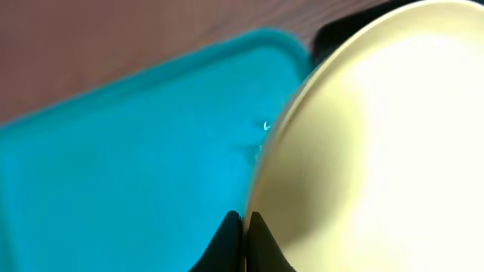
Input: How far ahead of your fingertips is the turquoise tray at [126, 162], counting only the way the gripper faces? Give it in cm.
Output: 16.9 cm ahead.
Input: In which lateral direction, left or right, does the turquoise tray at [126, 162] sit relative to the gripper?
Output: That's left.
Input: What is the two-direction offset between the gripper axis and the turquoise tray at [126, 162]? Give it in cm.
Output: Move 13.4 cm left and 7.9 cm down.
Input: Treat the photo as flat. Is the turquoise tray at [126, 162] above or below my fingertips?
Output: In the photo, the turquoise tray at [126, 162] is above the fingertips.
